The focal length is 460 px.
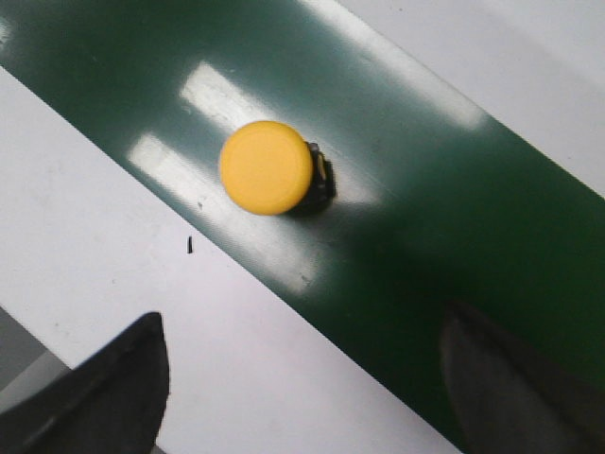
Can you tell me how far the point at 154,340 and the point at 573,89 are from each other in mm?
308

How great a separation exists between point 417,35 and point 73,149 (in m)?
0.261

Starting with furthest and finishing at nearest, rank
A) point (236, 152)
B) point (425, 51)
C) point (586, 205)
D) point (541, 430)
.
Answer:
point (425, 51) > point (586, 205) > point (236, 152) > point (541, 430)

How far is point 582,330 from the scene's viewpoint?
236 mm

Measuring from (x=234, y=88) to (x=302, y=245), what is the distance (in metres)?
0.096

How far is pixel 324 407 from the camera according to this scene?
0.326 m

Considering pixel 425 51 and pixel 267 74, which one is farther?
pixel 425 51

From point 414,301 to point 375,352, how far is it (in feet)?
0.113

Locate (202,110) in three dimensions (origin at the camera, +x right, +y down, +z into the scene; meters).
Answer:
(-0.055, -0.060, 0.264)

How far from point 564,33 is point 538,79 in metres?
0.034

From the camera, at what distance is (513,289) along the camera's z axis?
0.789ft

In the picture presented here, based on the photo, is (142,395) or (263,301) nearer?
(142,395)

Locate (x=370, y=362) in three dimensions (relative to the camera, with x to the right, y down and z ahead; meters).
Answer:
(0.038, 0.079, 0.250)

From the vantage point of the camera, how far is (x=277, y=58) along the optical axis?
259 millimetres

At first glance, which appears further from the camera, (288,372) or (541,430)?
(288,372)

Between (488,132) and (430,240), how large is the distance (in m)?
0.063

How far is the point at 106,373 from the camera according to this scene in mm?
84

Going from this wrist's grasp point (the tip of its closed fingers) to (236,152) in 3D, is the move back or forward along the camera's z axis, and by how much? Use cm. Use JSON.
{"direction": "forward", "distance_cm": 5.7}

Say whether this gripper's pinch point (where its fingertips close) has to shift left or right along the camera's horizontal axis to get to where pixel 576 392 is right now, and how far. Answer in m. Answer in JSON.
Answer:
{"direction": "right", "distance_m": 0.041}

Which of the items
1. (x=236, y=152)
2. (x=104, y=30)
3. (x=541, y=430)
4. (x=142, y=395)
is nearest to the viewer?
(x=541, y=430)

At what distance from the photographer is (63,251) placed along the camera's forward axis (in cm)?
35.0

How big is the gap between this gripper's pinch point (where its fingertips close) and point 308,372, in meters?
0.224

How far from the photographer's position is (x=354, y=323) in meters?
0.252

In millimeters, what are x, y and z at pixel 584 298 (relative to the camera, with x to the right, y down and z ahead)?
(143, 41, 236)

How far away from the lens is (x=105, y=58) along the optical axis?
0.894 feet

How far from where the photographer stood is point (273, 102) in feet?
0.848

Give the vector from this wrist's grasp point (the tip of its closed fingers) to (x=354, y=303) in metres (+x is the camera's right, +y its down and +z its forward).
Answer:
(0.027, 0.015, 0.135)
